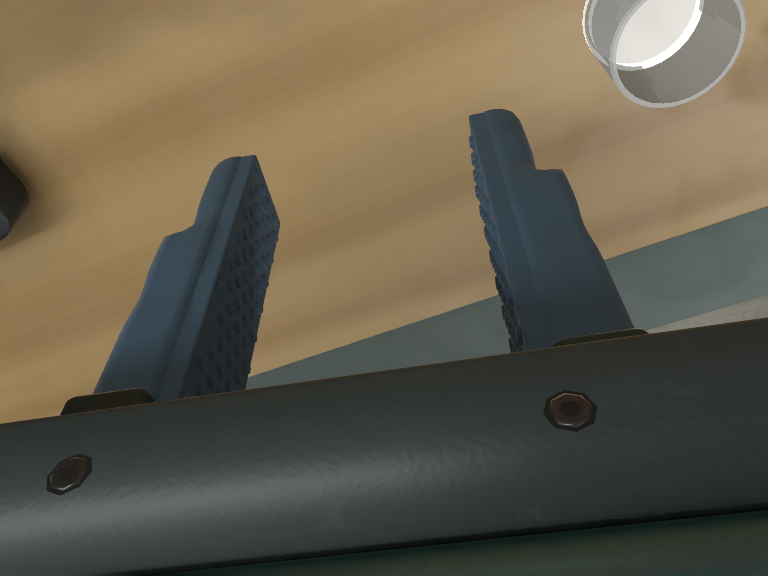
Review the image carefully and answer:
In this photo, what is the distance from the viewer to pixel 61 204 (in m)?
0.235

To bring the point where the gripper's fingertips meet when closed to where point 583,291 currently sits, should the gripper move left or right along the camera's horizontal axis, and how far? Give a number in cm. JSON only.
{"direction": "right", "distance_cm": 3.1}

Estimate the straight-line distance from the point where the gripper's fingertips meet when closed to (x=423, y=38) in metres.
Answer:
0.070

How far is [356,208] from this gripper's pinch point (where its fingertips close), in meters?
0.086

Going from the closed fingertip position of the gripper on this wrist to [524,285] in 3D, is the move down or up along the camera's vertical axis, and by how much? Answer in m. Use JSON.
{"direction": "down", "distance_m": 0.027}

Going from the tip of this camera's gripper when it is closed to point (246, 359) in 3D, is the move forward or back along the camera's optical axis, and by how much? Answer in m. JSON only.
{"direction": "back", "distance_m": 0.032}

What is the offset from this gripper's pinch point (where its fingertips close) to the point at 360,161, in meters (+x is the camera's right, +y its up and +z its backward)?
(-0.005, 0.017, -0.073)

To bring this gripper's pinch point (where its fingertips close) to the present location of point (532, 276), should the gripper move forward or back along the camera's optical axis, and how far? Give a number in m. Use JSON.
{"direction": "back", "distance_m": 0.055}

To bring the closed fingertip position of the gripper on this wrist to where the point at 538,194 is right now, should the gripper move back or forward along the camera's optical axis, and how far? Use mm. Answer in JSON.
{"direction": "back", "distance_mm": 40}

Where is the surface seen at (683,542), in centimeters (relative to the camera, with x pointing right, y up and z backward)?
(2.2, -1.9, -4.8)

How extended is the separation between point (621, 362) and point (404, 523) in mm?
26

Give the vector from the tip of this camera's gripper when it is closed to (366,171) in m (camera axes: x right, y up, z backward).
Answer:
(-0.003, 0.014, -0.076)

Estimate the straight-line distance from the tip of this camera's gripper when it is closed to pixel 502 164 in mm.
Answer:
39

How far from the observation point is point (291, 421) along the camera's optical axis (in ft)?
0.214

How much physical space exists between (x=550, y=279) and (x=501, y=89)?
13.1 centimetres

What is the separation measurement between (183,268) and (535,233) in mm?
61

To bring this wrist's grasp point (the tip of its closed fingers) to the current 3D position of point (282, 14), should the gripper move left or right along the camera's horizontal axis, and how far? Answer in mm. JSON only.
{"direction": "left", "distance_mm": 27}

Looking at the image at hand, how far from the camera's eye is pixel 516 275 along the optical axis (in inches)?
3.79

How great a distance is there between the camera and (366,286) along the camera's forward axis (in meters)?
0.259

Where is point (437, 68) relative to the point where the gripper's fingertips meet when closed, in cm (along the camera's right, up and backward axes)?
(2.0, 4.2, -5.3)
